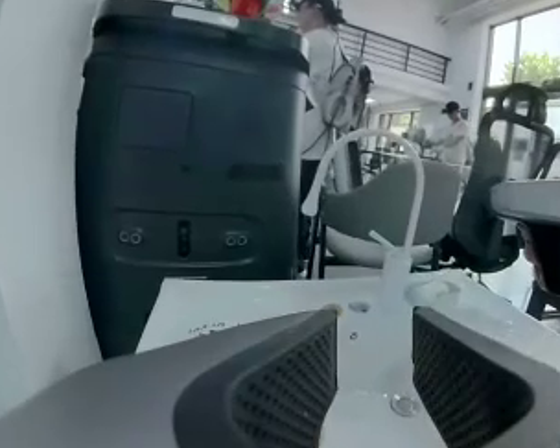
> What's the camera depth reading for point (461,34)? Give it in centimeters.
508.9cm
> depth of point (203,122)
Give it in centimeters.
59.1cm
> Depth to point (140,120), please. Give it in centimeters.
57.1cm
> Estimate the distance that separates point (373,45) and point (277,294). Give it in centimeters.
686.4cm
